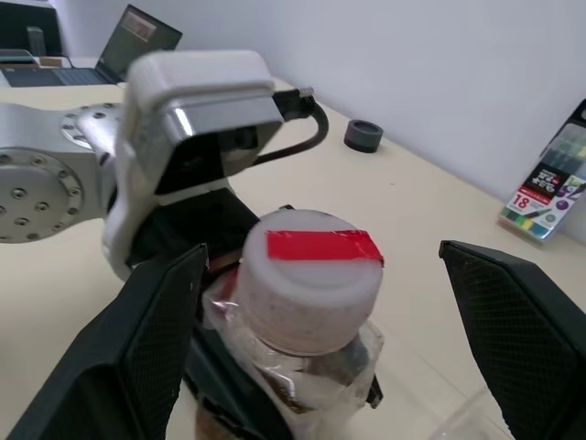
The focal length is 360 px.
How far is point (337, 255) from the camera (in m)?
0.096
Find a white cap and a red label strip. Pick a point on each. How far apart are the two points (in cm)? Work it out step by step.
White cap: pixel (306, 307), depth ≈ 8.7 cm
Red label strip: pixel (286, 245), depth ≈ 9.6 cm
Gap in the image plane ≈ 1.5 cm
Depth gap = 9.6 - 8.7 = 0.9 cm
Distance = √(gap in the image plane² + depth gap²) = √(1.5² + 0.9²) = 1.7 cm
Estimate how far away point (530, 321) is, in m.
0.067
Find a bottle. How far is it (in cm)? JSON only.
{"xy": [289, 313], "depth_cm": 8.9}
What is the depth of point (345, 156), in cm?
62.2
